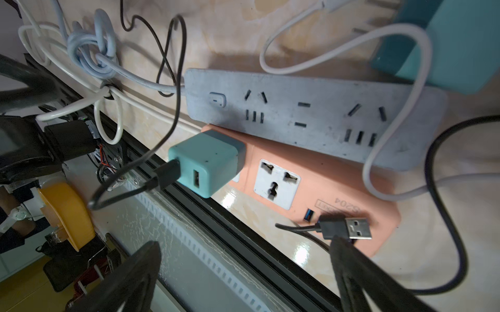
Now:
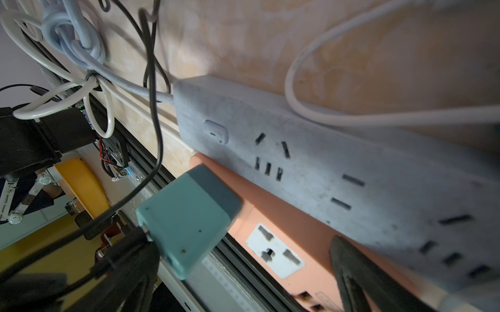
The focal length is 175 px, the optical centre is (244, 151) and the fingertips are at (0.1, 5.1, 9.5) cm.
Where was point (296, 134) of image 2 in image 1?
[269, 84]
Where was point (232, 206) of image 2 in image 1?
[239, 145]
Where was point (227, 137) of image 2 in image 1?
[225, 101]
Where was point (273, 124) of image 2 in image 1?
[255, 81]
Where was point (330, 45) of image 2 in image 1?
[285, 34]
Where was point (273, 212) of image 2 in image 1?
[267, 146]
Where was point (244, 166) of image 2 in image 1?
[239, 120]
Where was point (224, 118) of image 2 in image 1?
[222, 87]
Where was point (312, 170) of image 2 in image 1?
[281, 106]
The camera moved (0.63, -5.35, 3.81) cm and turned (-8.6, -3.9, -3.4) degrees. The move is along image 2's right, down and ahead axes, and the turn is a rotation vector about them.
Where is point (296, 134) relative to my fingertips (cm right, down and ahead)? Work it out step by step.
Match in image 1: (269, 84)
Lens distortion: small
Corrected for the turn = (269, 84) rotated by (8.6, 3.9, 3.4) degrees = (289, 53)
Disparity in y = 53 - 134 = -81 px
Pixels from centre = 53 - 151 = -98 px
Depth = (focal length * move down - pixels from centre * move ahead) / disparity = (175 * (-5.35) - (-98) * 3.81) / (-81) = (-936.25 - (-373.38)) / (-81) = -562.87 / (-81) = 6.9 cm
Right of the camera = (x - centre x) * depth / focal length = (296 - 244) * 6.9 / 175 = 2.1 cm
Down from the camera = (y - centre y) * depth / focal length = (134 - 151) * 6.9 / 175 = -0.7 cm
Offset = (right, down, depth) - fingertips = (2.1, -0.7, 6.9) - (0.1, 5.1, 9.5) = (2.0, -5.8, -2.6) cm
Between the fingers? no
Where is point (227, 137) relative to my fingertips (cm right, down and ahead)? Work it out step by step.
Match in image 1: (225, 101)
Lens distortion: small
Corrected for the turn = (225, 101) rotated by (8.6, 3.9, 3.4) degrees = (240, 71)
Disparity in y = 71 - 137 = -66 px
Pixels from centre = 71 - 151 = -80 px
Depth = (focal length * move down - pixels from centre * move ahead) / disparity = (175 * (-5.35) - (-80) * 3.81) / (-66) = (-936.25 - (-304.8)) / (-66) = -631.45 / (-66) = 9.6 cm
Right of the camera = (x - centre x) * depth / focal length = (227 - 244) * 9.6 / 175 = -0.9 cm
Down from the camera = (y - centre y) * depth / focal length = (137 - 151) * 9.6 / 175 = -0.8 cm
Offset = (right, down, depth) - fingertips = (-0.9, -0.8, 9.6) - (0.1, 5.1, 9.5) = (-1.0, -5.9, 0.1) cm
Between the fingers? no
